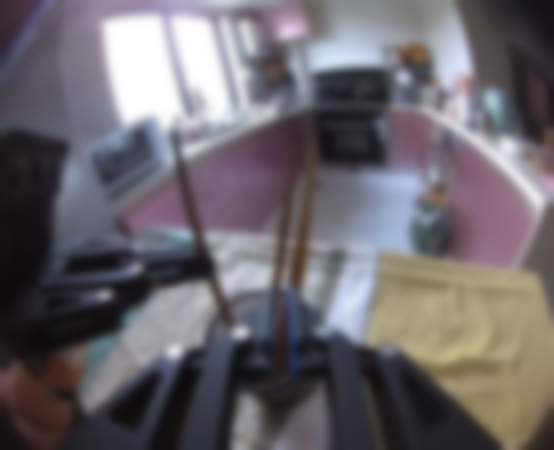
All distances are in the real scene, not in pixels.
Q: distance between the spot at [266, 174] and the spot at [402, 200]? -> Just about 1.19 metres.
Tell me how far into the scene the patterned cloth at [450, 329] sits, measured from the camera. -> The patterned cloth at [450, 329] sits about 0.18 metres away.
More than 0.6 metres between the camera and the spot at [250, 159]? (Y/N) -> Y
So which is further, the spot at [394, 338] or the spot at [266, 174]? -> The spot at [266, 174], it's more distant.
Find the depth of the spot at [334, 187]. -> Somewhere near 2.02 metres.
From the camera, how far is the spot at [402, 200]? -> I'd say 1.63 metres.
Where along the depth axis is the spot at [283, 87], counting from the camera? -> Depth: 1.81 metres.
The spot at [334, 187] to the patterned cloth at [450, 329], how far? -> I get 1.98 metres.
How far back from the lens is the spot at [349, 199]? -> Somewhere near 1.81 metres.
